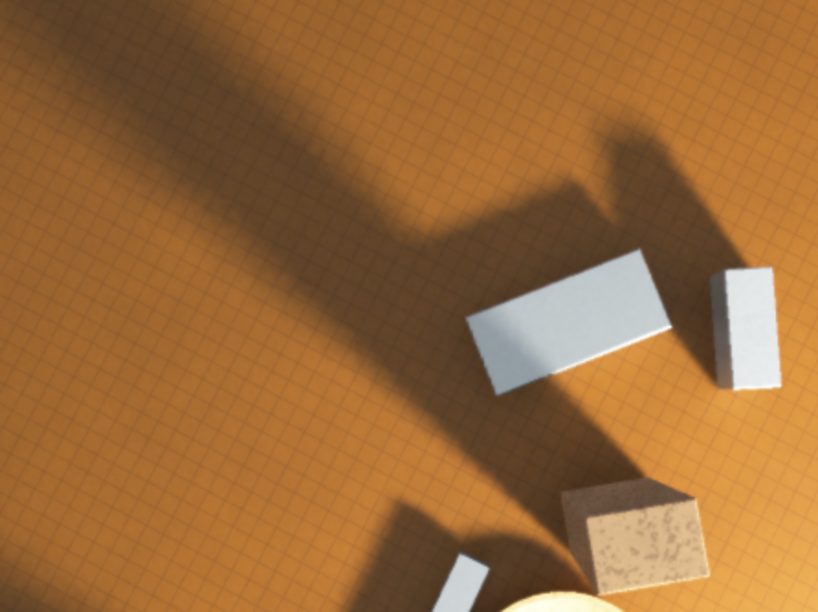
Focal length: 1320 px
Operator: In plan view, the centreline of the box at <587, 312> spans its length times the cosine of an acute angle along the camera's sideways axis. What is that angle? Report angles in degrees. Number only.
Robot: 21
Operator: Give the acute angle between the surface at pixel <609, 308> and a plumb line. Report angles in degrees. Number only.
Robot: 90
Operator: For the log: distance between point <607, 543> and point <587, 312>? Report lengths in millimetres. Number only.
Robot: 171
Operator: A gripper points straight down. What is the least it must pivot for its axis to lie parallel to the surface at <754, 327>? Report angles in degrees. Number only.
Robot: 90
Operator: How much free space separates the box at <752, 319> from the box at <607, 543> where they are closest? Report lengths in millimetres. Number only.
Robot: 62
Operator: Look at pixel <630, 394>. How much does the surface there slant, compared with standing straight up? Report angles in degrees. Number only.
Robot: 90
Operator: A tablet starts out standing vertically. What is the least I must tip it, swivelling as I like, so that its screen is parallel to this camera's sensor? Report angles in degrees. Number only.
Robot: 85
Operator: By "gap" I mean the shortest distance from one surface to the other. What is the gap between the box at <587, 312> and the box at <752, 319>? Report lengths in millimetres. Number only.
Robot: 27
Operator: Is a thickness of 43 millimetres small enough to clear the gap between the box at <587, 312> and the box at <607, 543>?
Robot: Yes.
